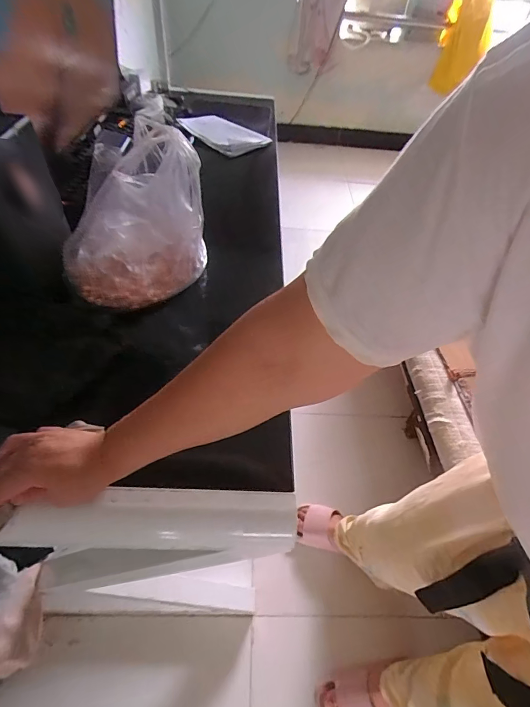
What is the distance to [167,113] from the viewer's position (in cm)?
102.1

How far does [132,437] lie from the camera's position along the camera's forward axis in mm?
359

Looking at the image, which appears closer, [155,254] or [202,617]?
[155,254]

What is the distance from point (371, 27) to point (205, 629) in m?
2.835

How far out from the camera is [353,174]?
236.8 cm

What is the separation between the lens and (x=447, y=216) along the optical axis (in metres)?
0.178

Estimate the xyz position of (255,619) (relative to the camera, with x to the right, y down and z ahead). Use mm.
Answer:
(-25, 673, 951)

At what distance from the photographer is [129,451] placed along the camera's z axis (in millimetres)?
365

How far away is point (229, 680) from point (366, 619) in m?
0.362

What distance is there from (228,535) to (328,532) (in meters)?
0.704

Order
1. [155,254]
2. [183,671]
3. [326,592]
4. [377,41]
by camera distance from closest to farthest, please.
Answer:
[155,254] < [183,671] < [326,592] < [377,41]

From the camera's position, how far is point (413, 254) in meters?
0.198

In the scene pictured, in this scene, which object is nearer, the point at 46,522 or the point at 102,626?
the point at 46,522

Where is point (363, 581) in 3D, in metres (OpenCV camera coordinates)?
(0.261, 0.605, 0.999)

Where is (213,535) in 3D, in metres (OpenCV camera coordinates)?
(-0.056, 0.197, 0.407)

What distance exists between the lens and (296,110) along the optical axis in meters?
2.299

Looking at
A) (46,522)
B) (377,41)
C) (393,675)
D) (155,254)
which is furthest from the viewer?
(377,41)

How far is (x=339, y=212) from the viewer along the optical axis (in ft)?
6.876

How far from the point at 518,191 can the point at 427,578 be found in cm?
50.7

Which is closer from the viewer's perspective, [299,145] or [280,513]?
[280,513]

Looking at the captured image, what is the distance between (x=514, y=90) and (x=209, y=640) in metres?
1.132

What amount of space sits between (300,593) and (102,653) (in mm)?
487

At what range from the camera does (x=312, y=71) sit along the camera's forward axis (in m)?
2.141
